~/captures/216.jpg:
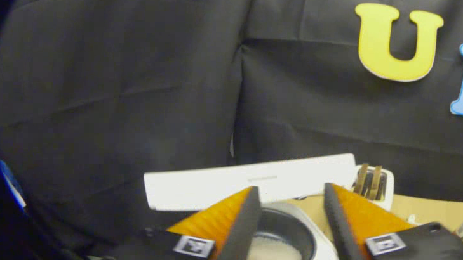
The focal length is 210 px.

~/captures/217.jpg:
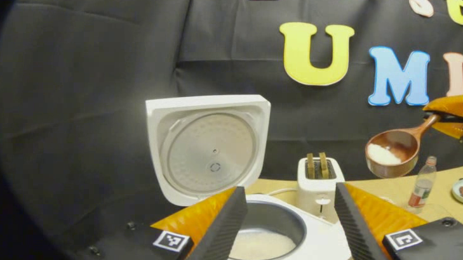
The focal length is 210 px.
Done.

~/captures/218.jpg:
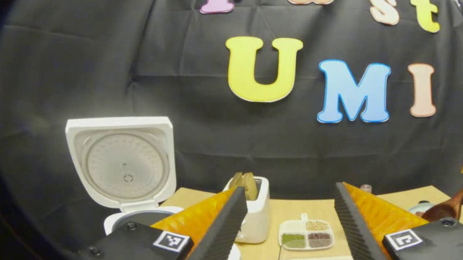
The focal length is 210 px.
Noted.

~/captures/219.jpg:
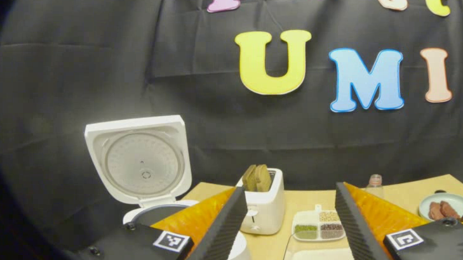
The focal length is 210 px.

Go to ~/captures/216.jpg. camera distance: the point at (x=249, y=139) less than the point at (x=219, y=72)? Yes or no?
No.

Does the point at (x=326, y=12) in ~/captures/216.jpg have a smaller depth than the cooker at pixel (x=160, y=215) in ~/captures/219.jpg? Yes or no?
No.

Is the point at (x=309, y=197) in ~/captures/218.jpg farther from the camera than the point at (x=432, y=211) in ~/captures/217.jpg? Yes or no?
Yes.

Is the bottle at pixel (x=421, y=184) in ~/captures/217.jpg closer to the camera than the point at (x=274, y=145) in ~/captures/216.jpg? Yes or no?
Yes.

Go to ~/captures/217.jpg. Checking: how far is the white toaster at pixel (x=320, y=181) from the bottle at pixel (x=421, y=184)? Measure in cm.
34.6 cm.

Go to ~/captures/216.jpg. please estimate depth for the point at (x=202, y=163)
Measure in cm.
99.3 cm.

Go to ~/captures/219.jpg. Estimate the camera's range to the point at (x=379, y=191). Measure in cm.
41.9 cm.

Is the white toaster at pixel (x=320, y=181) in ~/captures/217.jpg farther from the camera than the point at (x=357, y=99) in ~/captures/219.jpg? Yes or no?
No.

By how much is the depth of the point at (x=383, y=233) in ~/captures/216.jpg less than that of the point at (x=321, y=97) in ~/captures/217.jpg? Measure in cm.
77.1 cm.

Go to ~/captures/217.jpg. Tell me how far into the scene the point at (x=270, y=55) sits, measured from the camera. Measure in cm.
86.6 cm.

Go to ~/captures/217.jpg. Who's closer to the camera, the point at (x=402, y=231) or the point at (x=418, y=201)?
The point at (x=402, y=231).

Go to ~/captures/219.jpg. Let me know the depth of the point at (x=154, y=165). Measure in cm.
51.1 cm.

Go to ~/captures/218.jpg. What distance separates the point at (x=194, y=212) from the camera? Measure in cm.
11.8 cm.

